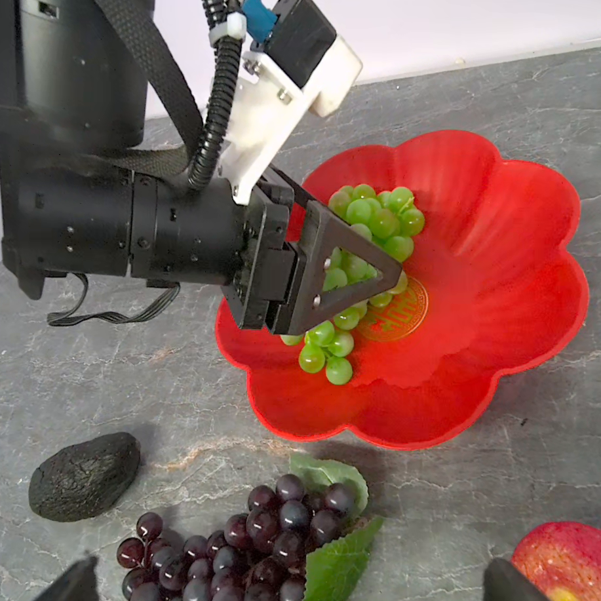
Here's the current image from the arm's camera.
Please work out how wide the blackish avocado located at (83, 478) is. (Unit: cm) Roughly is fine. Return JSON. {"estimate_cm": 5}
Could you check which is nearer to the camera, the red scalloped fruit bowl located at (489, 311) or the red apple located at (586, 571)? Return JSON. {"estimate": "red apple"}
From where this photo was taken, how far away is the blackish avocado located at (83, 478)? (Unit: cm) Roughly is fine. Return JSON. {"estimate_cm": 33}
